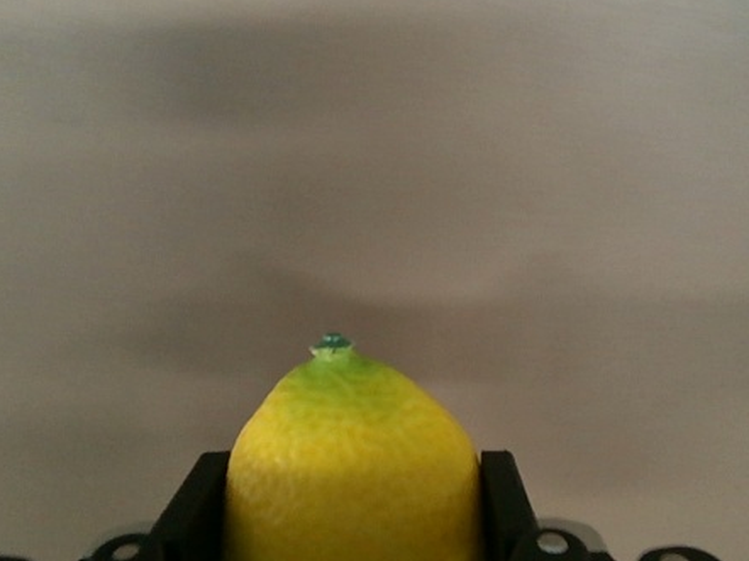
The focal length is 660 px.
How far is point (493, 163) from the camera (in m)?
0.209
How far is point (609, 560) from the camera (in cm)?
11.5
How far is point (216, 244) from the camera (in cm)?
23.1
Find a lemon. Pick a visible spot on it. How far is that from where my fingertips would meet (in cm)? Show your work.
Where the fingertips would meet: at (357, 477), depth: about 16.4 cm
Lemon: at (353, 541), depth: about 12.4 cm
Ahead = object depth - fingertip depth = 12.4 - 16.4 = -4.0 cm
Right of the fingertips: about 0.2 cm
Down from the fingertips: about -0.2 cm
Distance = sqrt(ahead^2 + right^2 + down^2) = sqrt((-4.0)^2 + 0.2^2 + (-0.2)^2) = 4.0 cm
